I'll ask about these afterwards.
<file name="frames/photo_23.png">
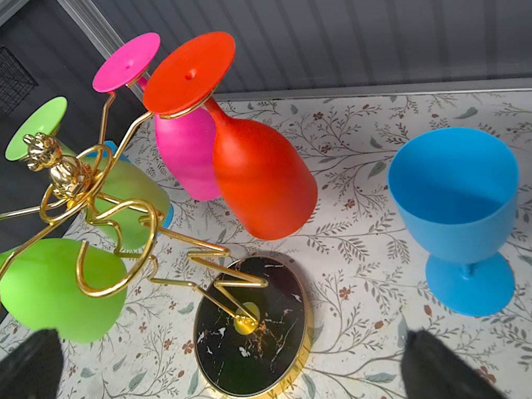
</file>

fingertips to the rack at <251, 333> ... 35.6 cm
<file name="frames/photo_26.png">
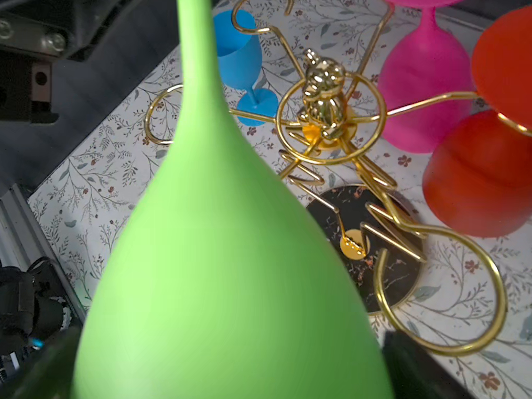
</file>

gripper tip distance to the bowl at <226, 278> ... 4.2 cm
